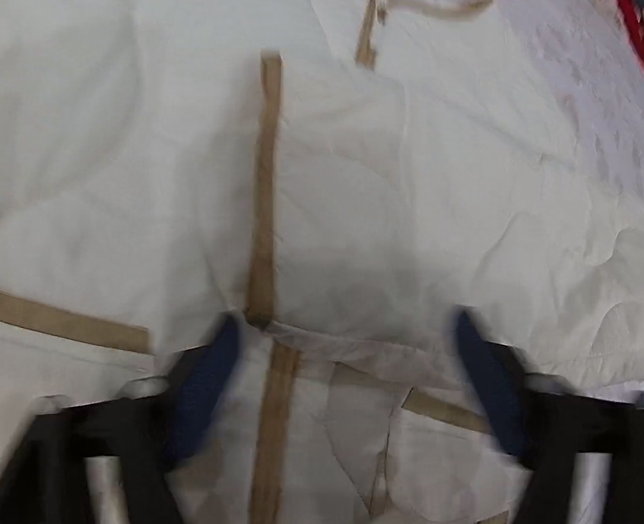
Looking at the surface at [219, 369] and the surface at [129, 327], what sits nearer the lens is the surface at [219, 369].
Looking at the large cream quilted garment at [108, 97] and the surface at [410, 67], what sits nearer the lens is the large cream quilted garment at [108, 97].
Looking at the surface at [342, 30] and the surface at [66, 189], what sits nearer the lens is the surface at [66, 189].
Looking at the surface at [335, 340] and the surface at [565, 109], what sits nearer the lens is the surface at [335, 340].
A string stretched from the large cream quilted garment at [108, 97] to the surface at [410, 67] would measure 170 millimeters.
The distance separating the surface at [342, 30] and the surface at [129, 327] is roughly 185 millimeters.
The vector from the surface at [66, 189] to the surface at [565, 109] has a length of 465 millimeters.
